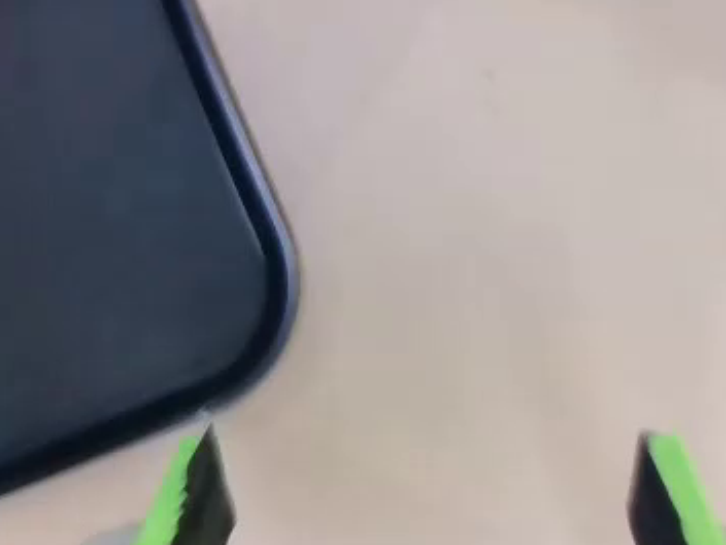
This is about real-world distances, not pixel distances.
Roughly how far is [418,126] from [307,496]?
0.560 feet

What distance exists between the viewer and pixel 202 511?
0.128m

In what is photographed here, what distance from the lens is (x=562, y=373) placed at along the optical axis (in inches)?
12.73

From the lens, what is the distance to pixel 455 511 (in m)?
0.328

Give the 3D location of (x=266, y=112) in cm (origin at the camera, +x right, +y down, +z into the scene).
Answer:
(-4.2, -6.8, 31.2)

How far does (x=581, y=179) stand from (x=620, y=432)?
0.118 meters

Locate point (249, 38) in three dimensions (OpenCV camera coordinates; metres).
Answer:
(-0.050, -0.101, 0.309)

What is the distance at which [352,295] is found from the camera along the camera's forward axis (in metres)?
0.318

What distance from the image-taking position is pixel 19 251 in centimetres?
31.1

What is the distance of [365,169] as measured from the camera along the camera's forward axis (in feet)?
1.032

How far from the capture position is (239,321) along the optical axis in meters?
0.315

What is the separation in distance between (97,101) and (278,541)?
0.698 ft

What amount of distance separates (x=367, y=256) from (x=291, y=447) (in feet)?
0.298

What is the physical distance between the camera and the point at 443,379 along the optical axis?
32.2 centimetres

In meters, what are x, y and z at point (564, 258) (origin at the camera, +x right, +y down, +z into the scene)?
(0.088, -0.006, 0.319)

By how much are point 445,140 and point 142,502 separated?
0.698ft

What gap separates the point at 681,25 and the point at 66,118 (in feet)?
0.930

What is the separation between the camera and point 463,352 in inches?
12.66
